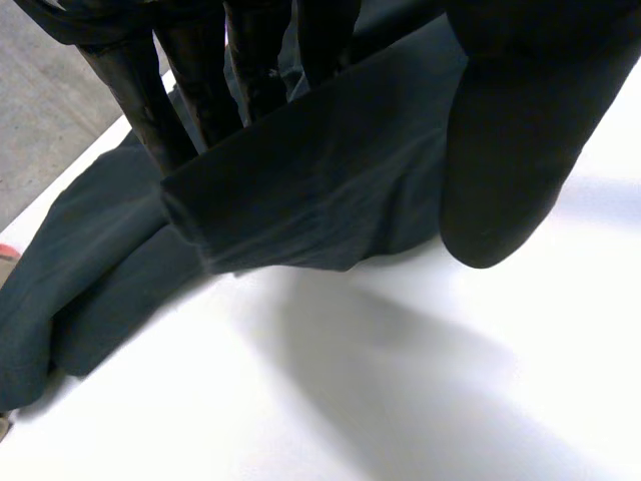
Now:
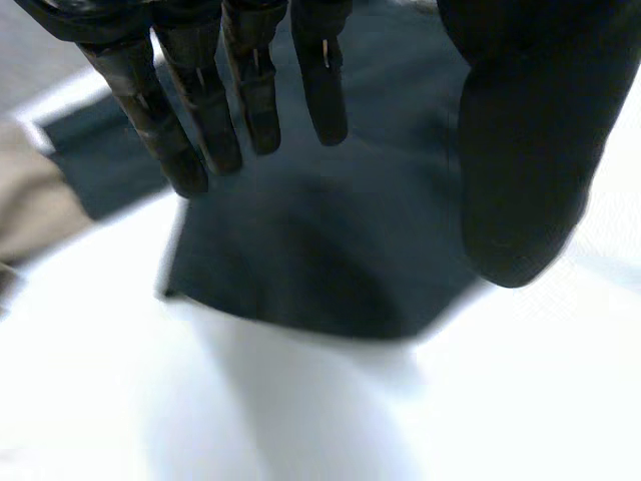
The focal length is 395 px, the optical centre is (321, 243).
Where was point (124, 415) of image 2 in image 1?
out of view
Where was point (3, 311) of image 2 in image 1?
[10, 426]
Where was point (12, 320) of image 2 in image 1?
[20, 433]
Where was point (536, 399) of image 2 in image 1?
[587, 376]
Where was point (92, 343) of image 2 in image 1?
[102, 436]
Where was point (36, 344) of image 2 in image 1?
[46, 452]
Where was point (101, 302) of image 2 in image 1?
[105, 390]
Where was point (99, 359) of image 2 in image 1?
[111, 452]
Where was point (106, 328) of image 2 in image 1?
[114, 416]
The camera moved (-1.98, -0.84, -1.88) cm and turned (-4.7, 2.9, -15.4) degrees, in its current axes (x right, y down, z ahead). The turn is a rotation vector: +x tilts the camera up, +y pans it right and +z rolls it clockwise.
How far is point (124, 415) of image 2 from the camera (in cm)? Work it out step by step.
In image 1: out of view, so can't triangulate
Estimated depth ≈ 22.7 cm
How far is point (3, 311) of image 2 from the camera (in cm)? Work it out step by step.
In image 1: (10, 426)
Lens distortion: small
Without the rotation = (10, 426) rotated by (4.7, -2.9, 15.4) degrees = (-49, 303)
Disparity in x = -49 - 3 = -52 px
Pixels from centre = -49 - 321 = -370 px
Depth = (focal length * move right - pixels from centre * move ahead) / disparity = (395 * (-1.98) - (-370) * (-1.88)) / (-52) = (-782.1 - 695.6) / (-52) = -1477.7 / (-52) = 28.4 cm
